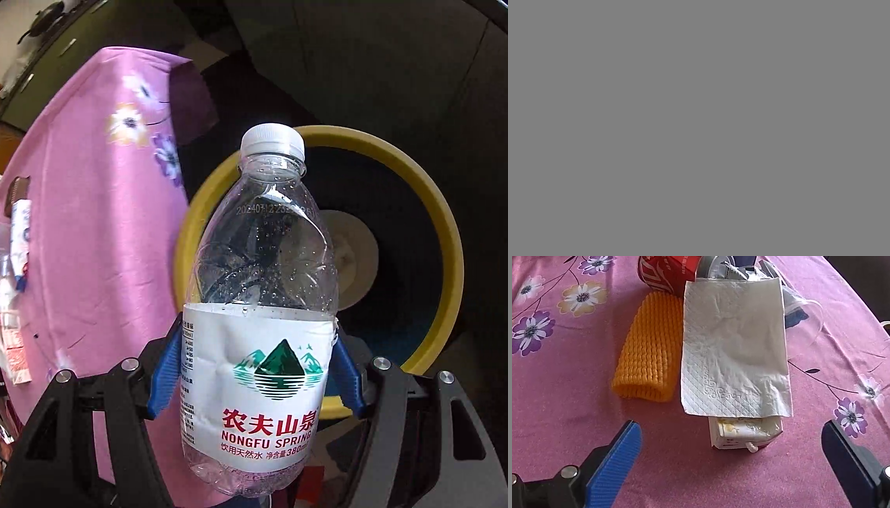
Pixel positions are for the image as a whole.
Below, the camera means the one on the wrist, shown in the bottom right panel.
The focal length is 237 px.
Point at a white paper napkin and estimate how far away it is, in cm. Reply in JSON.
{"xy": [734, 346], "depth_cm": 20.5}
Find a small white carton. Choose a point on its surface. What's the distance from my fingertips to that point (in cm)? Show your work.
Where the fingertips would meet: pixel (730, 421), depth ~ 13.1 cm
Small white carton: pixel (744, 435), depth ~ 16.8 cm
Forward = object depth - fingertip depth = 16.8 - 13.1 = 3.7 cm
Right of the fingertips ~ 1.1 cm
Down from the fingertips ~ 2.0 cm
Straight-line distance = sqrt(forward**2 + right**2 + down**2) = sqrt(3.7**2 + 1.1**2 + 2.0**2) = 4.3 cm
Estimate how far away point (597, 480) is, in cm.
6.6
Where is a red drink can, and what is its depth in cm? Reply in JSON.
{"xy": [679, 265], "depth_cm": 22.4}
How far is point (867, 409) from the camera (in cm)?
24.7
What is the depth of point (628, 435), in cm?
9.8
